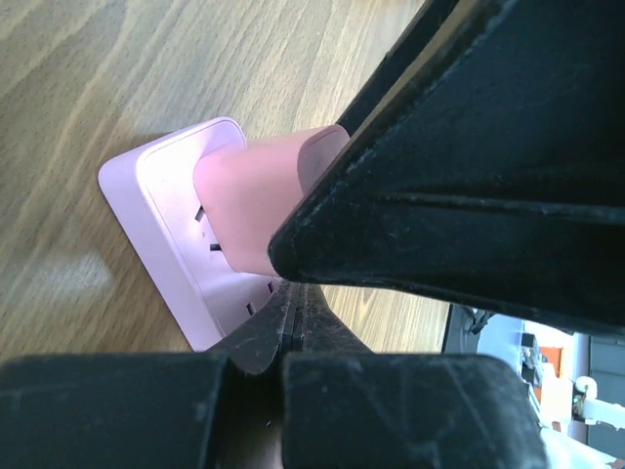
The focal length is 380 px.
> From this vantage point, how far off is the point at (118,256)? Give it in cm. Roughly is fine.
12 cm
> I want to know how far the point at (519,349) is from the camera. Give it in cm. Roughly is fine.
83 cm
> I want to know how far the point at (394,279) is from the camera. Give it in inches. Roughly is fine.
3 in
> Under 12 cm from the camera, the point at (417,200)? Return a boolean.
True
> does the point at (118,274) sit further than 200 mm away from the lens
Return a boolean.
False
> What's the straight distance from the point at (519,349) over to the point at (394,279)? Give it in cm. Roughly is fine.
89 cm
